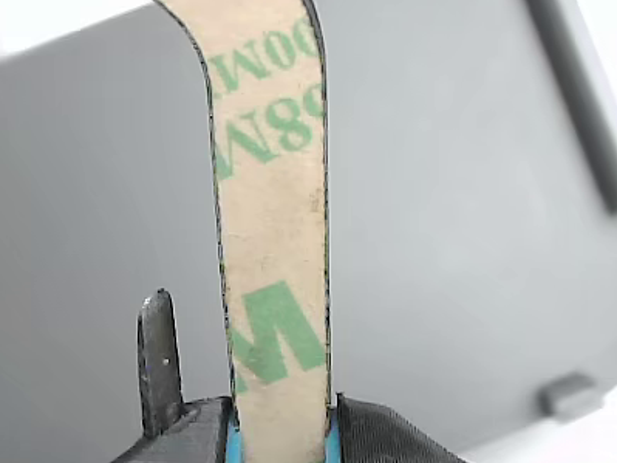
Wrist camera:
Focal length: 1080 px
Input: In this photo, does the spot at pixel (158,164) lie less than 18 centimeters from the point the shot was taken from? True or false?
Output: False.
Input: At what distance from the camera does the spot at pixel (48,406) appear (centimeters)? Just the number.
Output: 30
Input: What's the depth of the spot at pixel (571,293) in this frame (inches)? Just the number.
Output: 11
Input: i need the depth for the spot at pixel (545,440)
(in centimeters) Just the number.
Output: 32
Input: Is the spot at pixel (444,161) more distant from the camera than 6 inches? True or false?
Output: True.
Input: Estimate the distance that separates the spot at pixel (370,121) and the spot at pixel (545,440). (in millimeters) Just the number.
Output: 113
